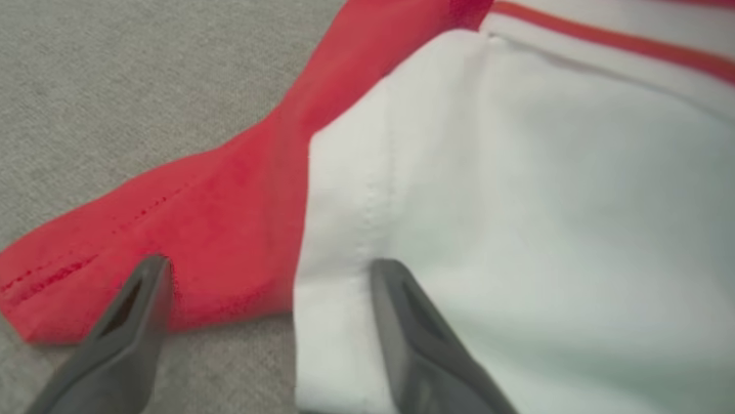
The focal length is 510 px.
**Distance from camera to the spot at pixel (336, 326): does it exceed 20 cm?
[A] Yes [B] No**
B

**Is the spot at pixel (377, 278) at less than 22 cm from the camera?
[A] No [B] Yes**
B

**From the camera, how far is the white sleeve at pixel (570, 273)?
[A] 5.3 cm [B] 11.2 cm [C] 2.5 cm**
B

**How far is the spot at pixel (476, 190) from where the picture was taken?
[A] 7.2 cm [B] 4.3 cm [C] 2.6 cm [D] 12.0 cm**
D

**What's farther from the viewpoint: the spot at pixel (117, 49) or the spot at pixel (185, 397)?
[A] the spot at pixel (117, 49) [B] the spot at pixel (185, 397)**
A

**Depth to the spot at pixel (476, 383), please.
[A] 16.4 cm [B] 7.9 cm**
B

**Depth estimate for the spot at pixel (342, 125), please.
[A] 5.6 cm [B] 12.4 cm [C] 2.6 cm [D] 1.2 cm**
B

